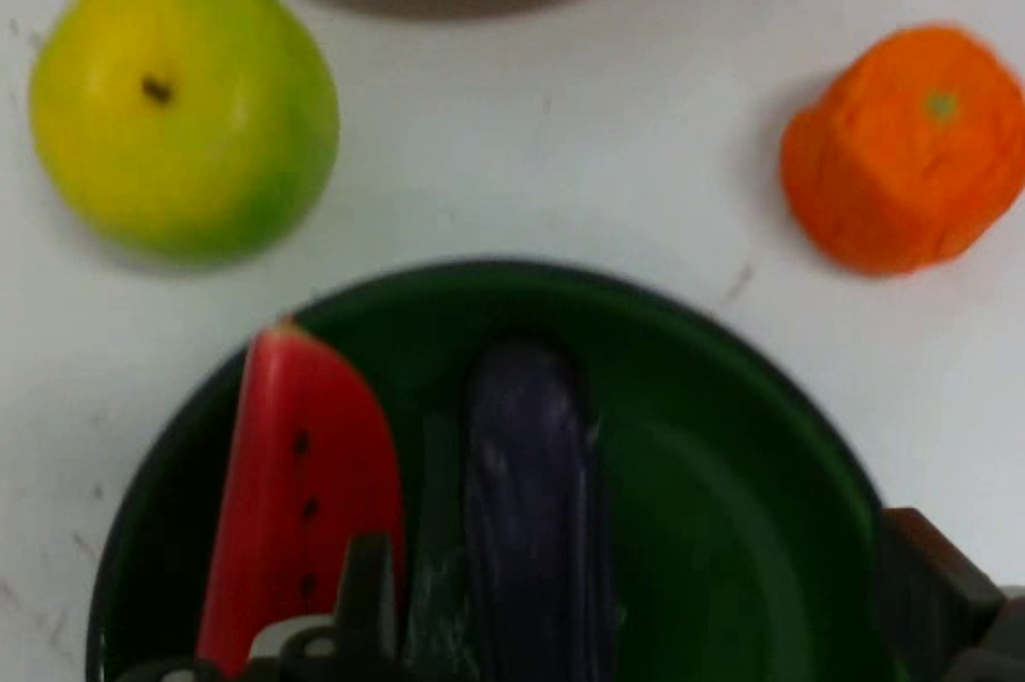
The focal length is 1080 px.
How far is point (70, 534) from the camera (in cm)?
33.0
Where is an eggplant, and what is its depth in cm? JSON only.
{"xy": [533, 503], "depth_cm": 28.0}
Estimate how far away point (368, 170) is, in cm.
33.2
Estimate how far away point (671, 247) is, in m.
0.318
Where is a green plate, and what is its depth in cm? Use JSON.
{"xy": [740, 339], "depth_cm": 28.7}
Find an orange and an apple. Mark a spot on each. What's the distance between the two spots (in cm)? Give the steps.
Orange: pixel (900, 142), depth ≈ 26.7 cm
Apple: pixel (181, 119), depth ≈ 28.2 cm
Offset across the image ≈ 17.9 cm
Depth offset = 28.2 − 26.7 = 1.5 cm
Total distance = √(offset across the image² + depth offset²) = √(17.9² + 1.5²) = 18.0 cm
